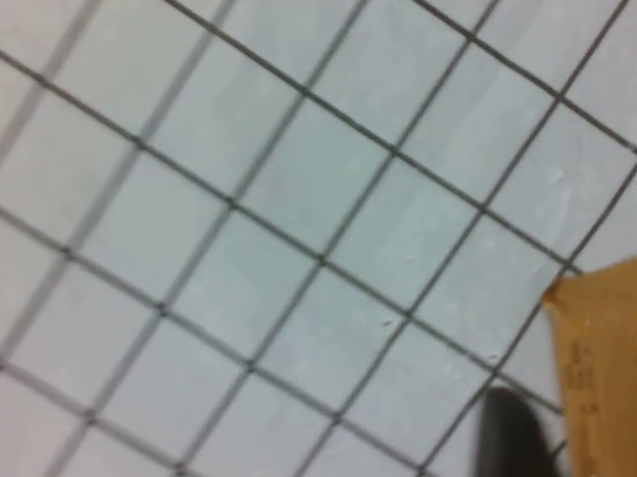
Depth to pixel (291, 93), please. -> approx. 24.6 cm
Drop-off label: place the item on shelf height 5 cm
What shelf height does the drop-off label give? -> The label gives a shelf height of 5 cm.
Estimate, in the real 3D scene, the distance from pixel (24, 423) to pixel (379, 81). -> approx. 18.1 cm
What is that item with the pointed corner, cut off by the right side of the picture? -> It looks like an orange-brown packet or wrapper, only partly in view.
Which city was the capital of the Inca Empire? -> Cusco was the capital of the Inca Empire.
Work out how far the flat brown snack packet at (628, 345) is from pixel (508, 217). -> approx. 6.2 cm
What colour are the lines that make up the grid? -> The grid lines are dark grey.
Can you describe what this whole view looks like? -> A pale, slightly shiny surface is crossed by a diagonal grid of dark lines, some of them blurry. Part of an orange-brown item shows at the right edge, and a dark blurred shape pokes in from the bottom near it.
